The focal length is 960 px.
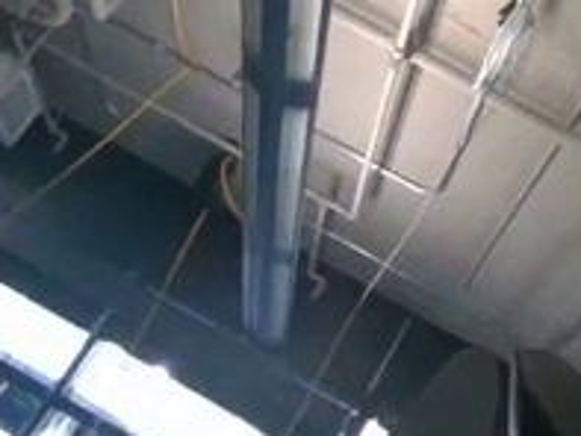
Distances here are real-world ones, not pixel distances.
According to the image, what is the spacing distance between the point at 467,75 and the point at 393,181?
93.7 cm

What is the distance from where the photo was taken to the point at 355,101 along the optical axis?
147.01 inches

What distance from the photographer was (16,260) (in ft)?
16.11

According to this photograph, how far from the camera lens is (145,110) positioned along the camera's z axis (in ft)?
15.43

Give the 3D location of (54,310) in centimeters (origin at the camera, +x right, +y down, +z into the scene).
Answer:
(-111.6, 44.8, 482.8)

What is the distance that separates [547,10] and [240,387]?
2.64 meters

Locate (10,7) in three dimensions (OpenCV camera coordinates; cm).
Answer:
(-118.2, -90.7, 430.2)

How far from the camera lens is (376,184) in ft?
13.69

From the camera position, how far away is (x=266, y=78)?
2.28m

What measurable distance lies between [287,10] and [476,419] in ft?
6.50

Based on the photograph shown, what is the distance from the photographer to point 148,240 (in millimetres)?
5043

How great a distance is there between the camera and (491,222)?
3922 millimetres

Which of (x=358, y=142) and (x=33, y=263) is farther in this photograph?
(x=33, y=263)

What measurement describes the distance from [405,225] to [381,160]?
1.567 ft

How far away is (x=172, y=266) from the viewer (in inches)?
196.32

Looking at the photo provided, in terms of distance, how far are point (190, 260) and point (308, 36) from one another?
9.893 feet

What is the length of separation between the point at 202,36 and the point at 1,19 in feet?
3.83

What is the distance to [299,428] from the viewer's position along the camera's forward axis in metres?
4.70

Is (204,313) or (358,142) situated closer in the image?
(358,142)

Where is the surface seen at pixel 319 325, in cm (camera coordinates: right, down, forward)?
(16.4, 54.7, 490.6)
